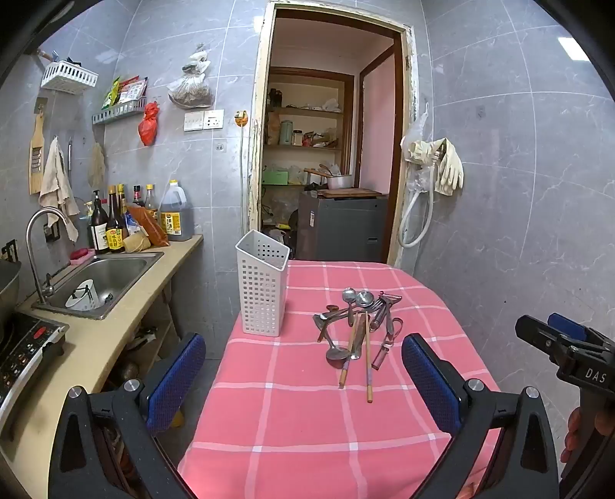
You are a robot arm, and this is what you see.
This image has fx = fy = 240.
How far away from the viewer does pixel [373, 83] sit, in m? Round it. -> That's 1.44 meters.
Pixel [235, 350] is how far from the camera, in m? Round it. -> Looks like 0.37 meters.
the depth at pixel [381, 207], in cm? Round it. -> About 143 centimeters from the camera.
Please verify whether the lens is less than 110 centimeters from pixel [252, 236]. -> yep
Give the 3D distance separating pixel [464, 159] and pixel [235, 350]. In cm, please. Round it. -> Somewhere around 103 centimeters.
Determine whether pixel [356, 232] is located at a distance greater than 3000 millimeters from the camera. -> nope
